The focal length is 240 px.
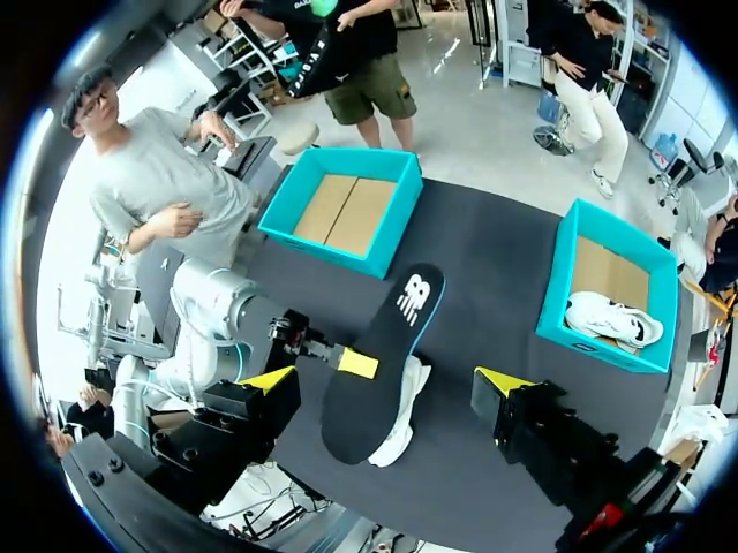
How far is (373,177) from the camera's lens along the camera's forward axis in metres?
0.702

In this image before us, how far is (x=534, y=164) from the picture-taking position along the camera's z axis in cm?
141.3

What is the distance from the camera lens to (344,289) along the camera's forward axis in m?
0.637

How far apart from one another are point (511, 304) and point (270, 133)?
3360 millimetres

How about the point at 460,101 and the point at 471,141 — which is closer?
the point at 471,141

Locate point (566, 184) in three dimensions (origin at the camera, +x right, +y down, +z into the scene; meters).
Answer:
(1.311, -0.722, 1.303)

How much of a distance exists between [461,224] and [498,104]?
205.4 centimetres

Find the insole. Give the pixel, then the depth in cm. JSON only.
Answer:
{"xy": [381, 346], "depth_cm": 26.1}

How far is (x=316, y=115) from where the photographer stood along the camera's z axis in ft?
7.435

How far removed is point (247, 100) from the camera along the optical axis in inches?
92.14

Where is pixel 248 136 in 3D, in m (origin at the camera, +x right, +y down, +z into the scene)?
(-1.995, -2.118, 2.588)

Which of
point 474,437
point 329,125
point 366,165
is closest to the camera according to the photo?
point 474,437

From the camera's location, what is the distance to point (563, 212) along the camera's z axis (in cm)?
127.1

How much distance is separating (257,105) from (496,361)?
3.946 m

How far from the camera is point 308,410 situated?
572mm

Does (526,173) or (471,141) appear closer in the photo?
(526,173)

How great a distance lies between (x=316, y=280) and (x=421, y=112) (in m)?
2.032

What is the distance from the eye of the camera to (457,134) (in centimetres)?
165.3
